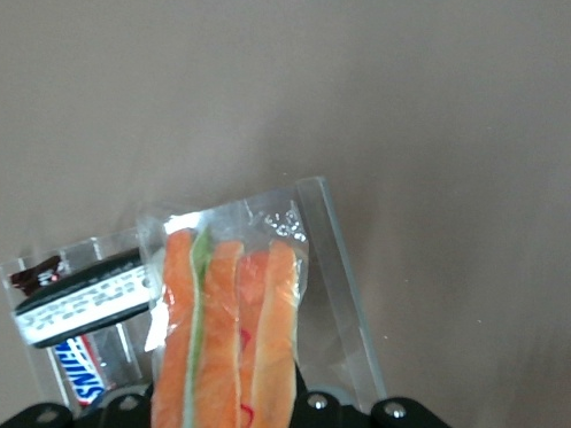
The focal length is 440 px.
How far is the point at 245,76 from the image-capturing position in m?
0.342

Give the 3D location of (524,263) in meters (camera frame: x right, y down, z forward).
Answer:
(0.187, 0.039, 0.355)

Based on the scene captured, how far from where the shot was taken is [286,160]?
348 mm

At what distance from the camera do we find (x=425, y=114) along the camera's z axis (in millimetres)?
346

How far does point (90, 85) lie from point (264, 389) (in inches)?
12.28

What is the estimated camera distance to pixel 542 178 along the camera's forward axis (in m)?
0.351

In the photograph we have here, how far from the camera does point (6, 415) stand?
14.20 inches

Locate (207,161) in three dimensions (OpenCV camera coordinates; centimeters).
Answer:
(-6.2, -4.2, 34.7)

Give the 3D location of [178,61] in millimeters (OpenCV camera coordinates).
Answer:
(-84, -120, 341)

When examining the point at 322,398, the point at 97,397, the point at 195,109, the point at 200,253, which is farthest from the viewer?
the point at 195,109

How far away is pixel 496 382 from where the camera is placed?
363 mm

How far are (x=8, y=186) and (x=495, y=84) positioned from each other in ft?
1.291

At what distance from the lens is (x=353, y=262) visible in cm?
35.4

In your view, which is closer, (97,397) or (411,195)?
(97,397)

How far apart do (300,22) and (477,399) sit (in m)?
0.332

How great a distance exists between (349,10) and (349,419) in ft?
1.021

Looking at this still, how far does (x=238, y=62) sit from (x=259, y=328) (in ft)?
0.863

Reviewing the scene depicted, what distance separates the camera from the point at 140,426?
0.098 meters

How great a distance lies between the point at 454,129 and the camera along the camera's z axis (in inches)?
13.67

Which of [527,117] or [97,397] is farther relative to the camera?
[527,117]

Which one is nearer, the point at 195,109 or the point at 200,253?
the point at 200,253

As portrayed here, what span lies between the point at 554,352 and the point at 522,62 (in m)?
0.230

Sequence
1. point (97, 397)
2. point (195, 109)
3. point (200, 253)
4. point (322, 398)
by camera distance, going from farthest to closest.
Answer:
point (195, 109)
point (97, 397)
point (200, 253)
point (322, 398)
